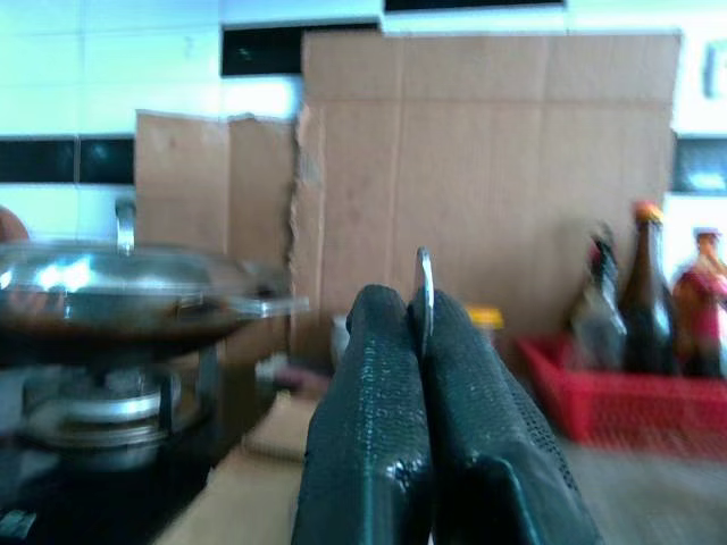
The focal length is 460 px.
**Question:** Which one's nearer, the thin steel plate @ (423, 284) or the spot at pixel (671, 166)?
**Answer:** the thin steel plate @ (423, 284)

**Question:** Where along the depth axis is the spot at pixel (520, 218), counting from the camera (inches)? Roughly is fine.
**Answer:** about 27 in

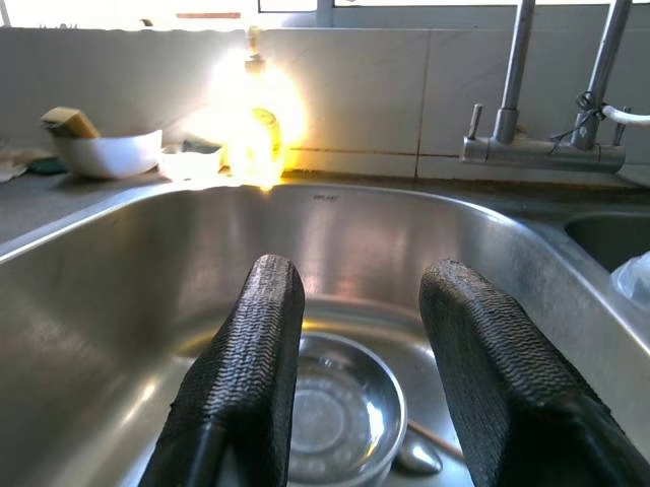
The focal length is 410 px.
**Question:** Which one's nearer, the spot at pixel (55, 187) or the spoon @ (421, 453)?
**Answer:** the spoon @ (421, 453)

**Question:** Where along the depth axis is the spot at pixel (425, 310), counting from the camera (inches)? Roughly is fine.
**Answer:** about 4 in

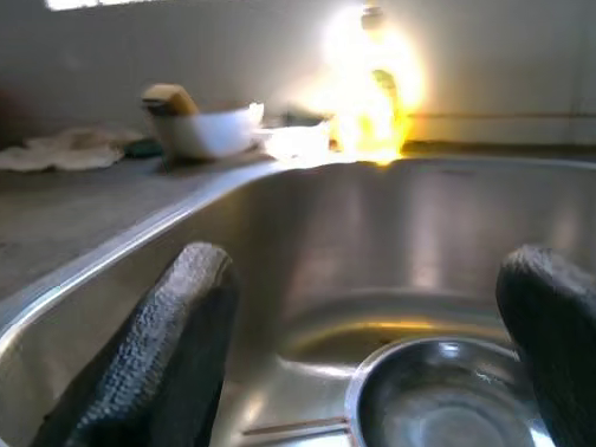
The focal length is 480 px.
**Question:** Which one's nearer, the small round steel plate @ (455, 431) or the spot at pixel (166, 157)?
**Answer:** the small round steel plate @ (455, 431)

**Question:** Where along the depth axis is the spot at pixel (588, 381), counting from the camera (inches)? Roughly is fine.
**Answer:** about 3 in

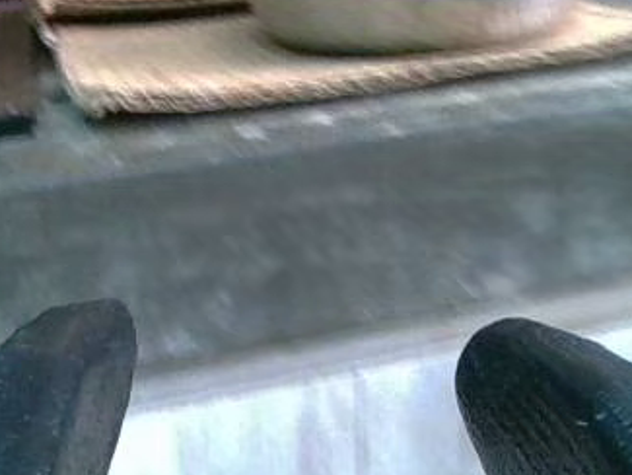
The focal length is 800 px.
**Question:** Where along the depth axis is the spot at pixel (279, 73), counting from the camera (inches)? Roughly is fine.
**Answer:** about 11 in

